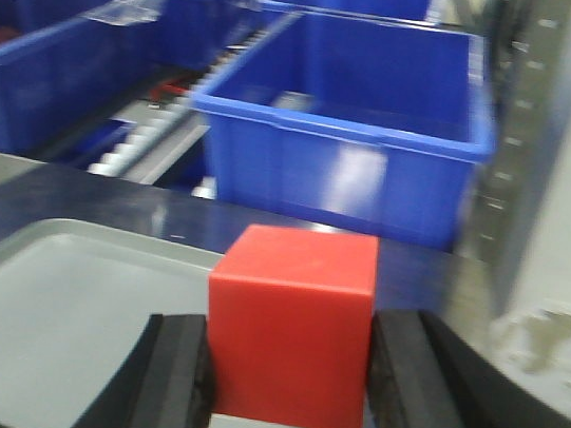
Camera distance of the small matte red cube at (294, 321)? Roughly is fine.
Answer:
11 cm
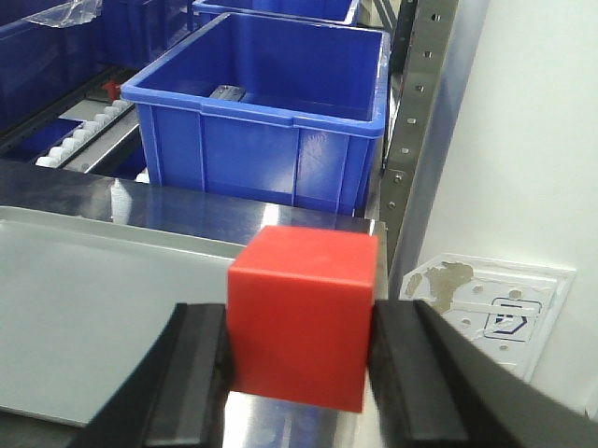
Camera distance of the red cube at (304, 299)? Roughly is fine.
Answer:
11 cm
